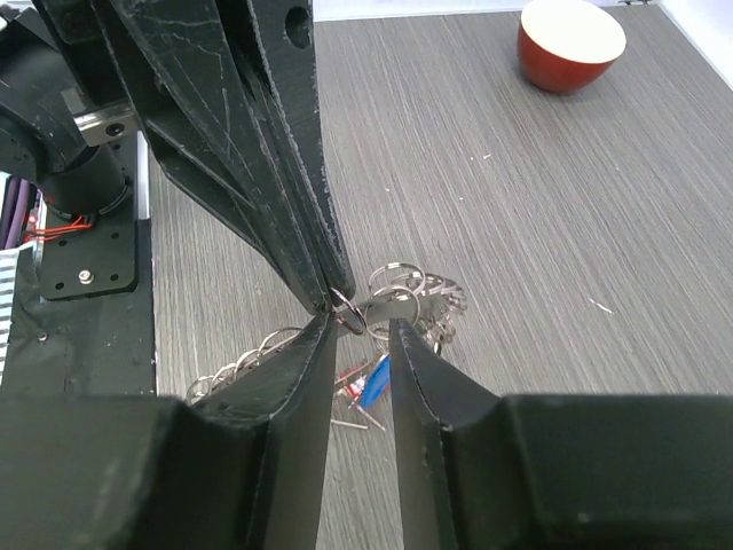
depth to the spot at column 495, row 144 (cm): 47
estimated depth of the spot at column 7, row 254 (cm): 36
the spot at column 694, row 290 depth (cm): 41
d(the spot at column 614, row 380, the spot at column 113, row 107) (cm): 38
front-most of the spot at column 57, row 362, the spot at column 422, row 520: spot at column 422, row 520
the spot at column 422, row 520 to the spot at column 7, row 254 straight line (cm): 42
